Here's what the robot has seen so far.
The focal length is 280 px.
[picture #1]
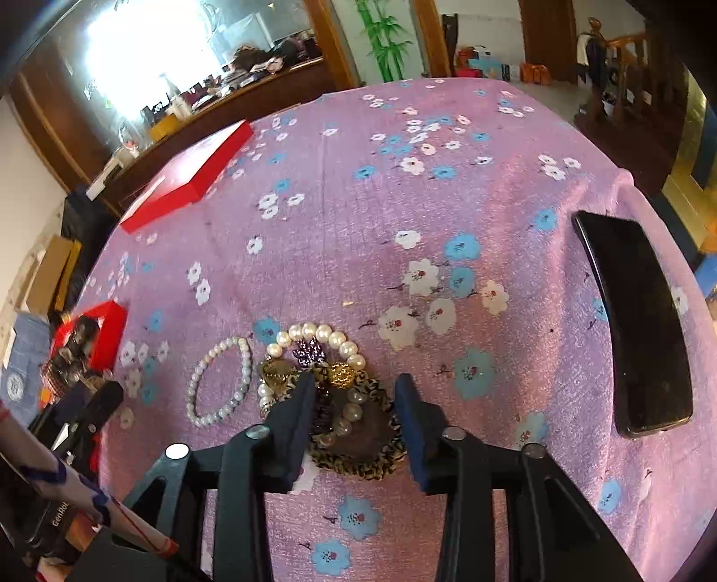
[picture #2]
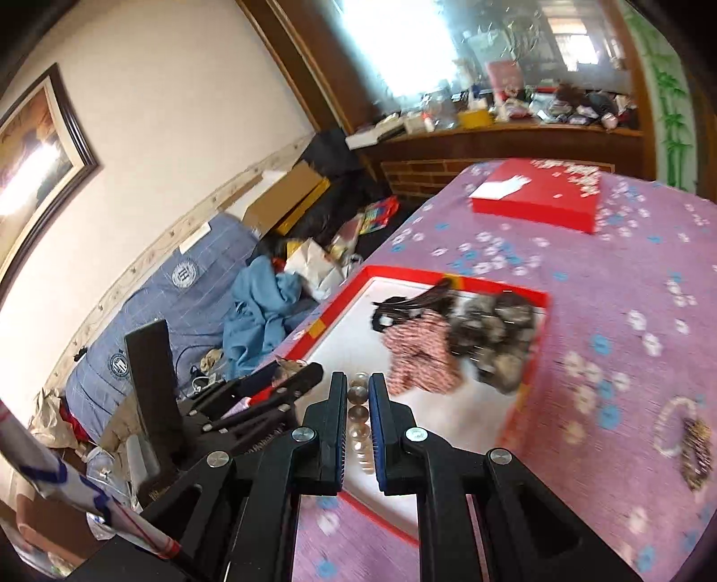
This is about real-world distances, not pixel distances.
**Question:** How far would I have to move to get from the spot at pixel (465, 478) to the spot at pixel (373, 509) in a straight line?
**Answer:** ~17.7 centimeters

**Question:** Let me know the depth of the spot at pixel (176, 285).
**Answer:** Maybe 107.5 centimeters.

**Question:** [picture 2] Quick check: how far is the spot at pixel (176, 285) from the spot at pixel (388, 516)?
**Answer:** About 126.4 centimeters.

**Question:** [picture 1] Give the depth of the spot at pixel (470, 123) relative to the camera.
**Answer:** About 25.9 centimeters from the camera.

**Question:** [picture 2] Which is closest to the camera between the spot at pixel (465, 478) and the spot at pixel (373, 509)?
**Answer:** The spot at pixel (465, 478) is nearer.

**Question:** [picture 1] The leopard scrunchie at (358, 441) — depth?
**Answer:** Depth: 12.2 centimeters.

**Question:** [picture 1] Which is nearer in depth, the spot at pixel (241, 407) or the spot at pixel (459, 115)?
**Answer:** The spot at pixel (241, 407) is nearer.

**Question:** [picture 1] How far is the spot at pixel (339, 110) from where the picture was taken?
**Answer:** The depth is 38.1 centimeters.

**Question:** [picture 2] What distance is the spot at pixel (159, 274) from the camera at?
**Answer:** 107.0 centimeters from the camera.

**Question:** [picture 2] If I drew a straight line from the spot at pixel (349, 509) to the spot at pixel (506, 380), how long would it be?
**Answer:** They're about 17.8 centimeters apart.

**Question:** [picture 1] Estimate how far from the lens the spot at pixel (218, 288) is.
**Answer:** Maybe 21.5 centimeters.

